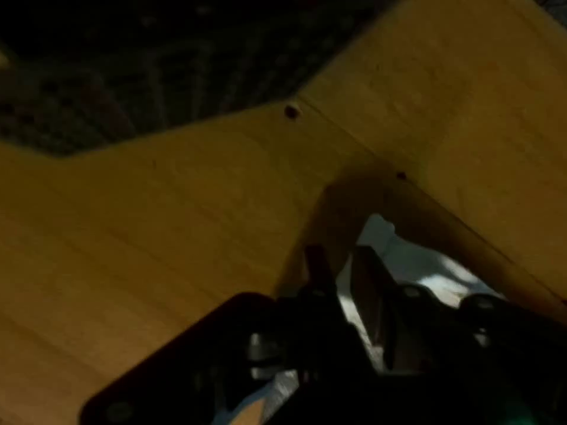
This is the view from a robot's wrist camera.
depth from camera for pixel (17, 387)
A. 224 mm
B. 405 mm
Answer:
A
I'd like to know which is nearer the camera: pixel (186, 202) or pixel (508, 244).
A. pixel (186, 202)
B. pixel (508, 244)
Answer:
A
How far does pixel (274, 346) lie from the point of view of this shot?
A. 119 mm
B. 81 mm
Answer:
A
how far is it pixel (186, 202) to pixel (274, 346)
A. 138 mm
B. 73 mm
Answer:
A
Say the depth of pixel (313, 105).
A. 254 mm
B. 506 mm
C. 1006 mm
Answer:
A
Need depth of pixel (240, 195) from the camera.
A. 247 mm
B. 129 mm
Answer:
A
If I'm looking through this camera, how far away is pixel (551, 236)?
A. 80 mm
B. 294 mm
C. 191 mm
D. 124 mm
Answer:
B
